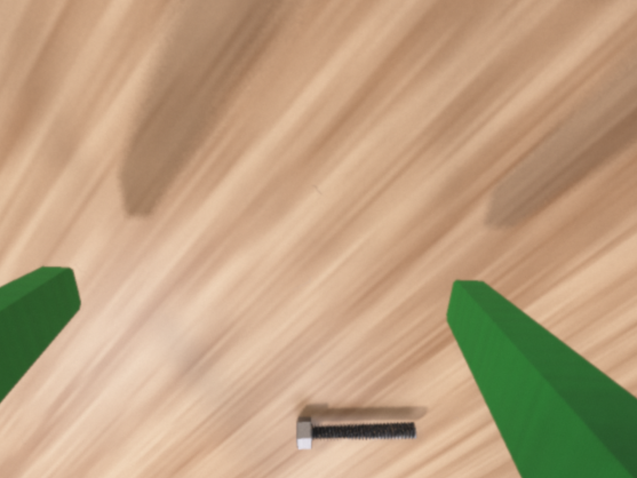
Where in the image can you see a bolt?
[351,431]

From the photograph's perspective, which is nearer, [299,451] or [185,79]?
[185,79]

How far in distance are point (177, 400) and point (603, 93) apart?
0.161 meters

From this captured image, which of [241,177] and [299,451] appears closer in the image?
[241,177]

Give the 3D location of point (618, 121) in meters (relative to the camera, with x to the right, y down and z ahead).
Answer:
(0.077, -0.030, 0.100)

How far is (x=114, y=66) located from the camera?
0.299ft

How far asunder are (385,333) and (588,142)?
0.258 ft

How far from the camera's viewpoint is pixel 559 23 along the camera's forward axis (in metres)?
0.091

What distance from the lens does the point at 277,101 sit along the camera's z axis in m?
0.096

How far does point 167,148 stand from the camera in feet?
0.327

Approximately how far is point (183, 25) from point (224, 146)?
2.9 cm

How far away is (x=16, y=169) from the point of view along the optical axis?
10.1 cm

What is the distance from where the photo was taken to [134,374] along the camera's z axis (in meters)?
0.132

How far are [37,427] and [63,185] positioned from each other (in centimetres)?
10.4

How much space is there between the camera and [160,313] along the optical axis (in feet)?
0.398

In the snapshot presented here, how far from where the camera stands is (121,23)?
3.45 inches

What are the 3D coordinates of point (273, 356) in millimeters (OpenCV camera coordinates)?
(-16, 41, 130)
